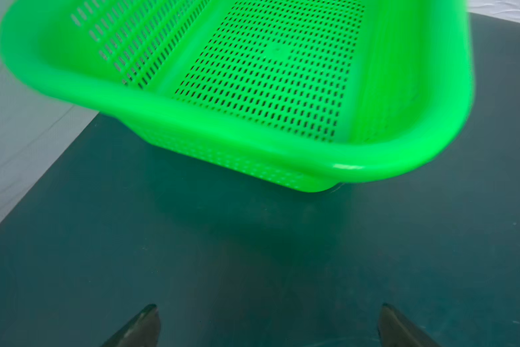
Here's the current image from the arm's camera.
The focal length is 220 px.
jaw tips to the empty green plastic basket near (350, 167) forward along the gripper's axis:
2.3 cm
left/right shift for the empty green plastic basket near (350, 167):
right by 3.4 cm
